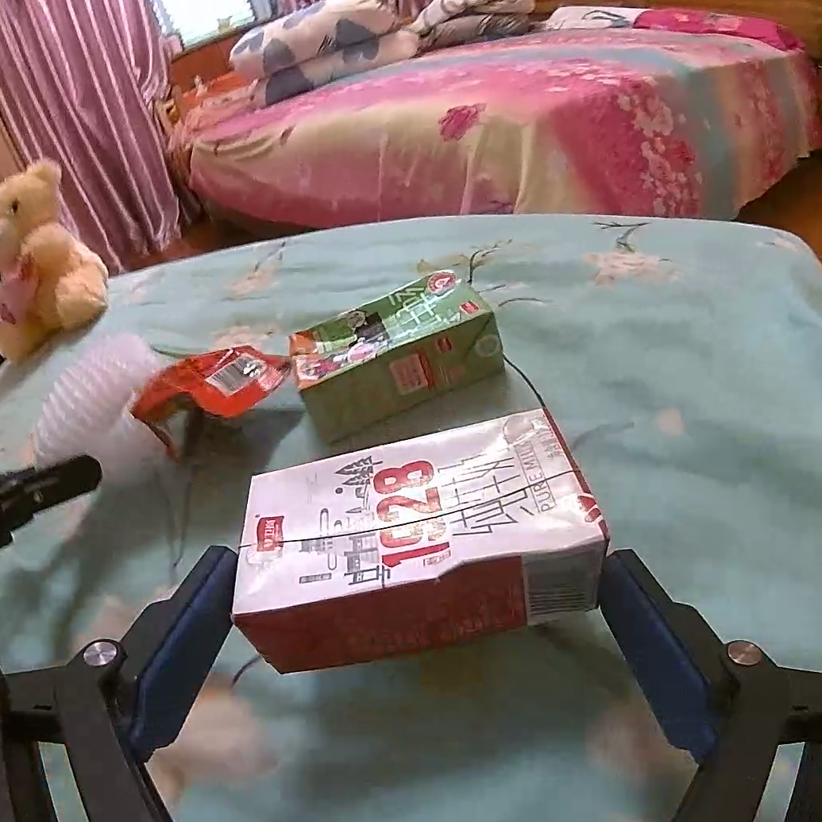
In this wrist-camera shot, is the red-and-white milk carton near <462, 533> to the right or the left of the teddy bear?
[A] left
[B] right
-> B
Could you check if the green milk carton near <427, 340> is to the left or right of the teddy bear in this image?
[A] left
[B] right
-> B
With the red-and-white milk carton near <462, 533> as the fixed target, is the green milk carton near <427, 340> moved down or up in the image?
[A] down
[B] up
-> A
